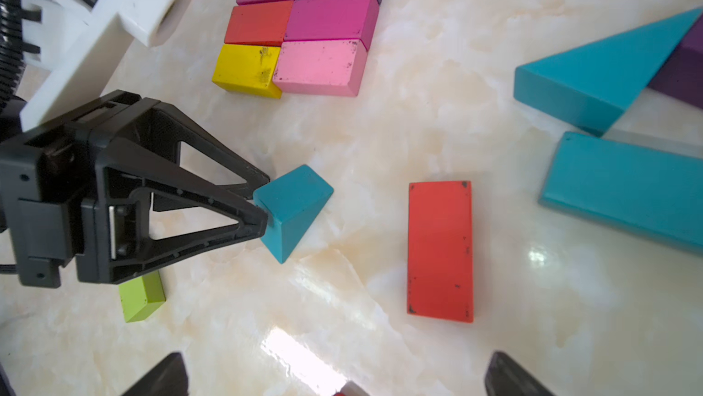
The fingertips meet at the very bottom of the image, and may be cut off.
finger-to-red brick at (440,250) gap = 8 cm
lateral correction for the long teal triangle = 10 cm to the right
jaw tip to the teal brick at (653,196) distance = 13 cm
the long teal triangle vert. offset from the gripper axis, wrist cam = 8 cm up
the long teal triangle depth along approach from the fingertips = 6 cm
